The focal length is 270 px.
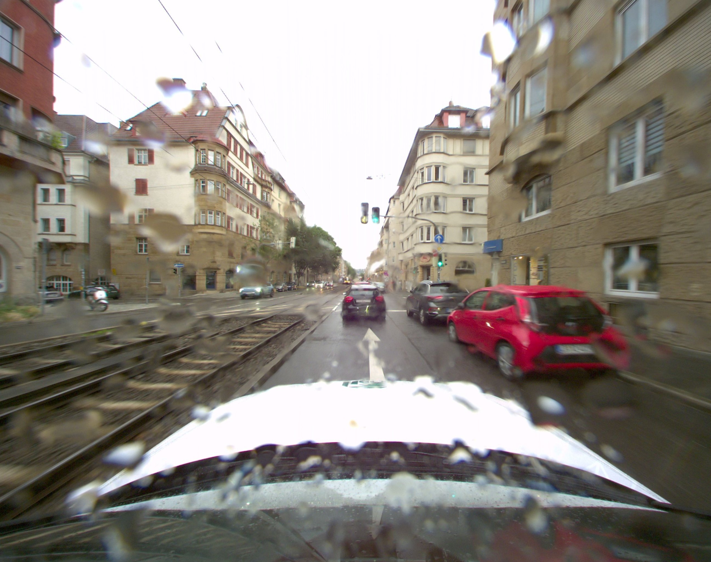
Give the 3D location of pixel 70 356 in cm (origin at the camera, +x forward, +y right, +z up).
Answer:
(577, -630, -166)

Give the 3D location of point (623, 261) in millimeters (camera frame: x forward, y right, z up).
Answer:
(7447, 7364, 481)

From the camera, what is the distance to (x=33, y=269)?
13237 mm

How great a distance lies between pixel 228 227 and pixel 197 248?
453 cm

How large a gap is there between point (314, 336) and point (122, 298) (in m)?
28.4

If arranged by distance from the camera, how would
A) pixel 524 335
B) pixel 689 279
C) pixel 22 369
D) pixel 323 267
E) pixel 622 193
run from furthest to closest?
pixel 323 267
pixel 622 193
pixel 689 279
pixel 22 369
pixel 524 335

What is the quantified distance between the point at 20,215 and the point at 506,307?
20.6 m

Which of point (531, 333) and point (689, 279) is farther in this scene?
point (689, 279)

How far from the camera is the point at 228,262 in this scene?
32572 millimetres

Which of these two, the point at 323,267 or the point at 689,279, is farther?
the point at 323,267

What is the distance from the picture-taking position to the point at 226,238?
3194 cm

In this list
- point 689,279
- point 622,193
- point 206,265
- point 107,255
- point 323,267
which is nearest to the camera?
point 689,279

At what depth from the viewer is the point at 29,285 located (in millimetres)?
13005

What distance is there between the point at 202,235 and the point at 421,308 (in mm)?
28065

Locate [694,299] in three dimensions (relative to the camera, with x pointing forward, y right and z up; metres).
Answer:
(5.38, 6.77, -0.40)

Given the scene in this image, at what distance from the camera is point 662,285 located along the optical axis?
5.96 metres

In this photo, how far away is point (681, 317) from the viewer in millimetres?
5583

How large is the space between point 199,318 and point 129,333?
2.43 m

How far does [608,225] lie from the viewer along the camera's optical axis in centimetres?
728

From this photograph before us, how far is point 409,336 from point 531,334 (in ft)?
12.4

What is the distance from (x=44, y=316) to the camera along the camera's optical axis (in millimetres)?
10551

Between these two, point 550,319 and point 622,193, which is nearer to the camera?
point 550,319

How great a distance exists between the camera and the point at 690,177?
18.0ft
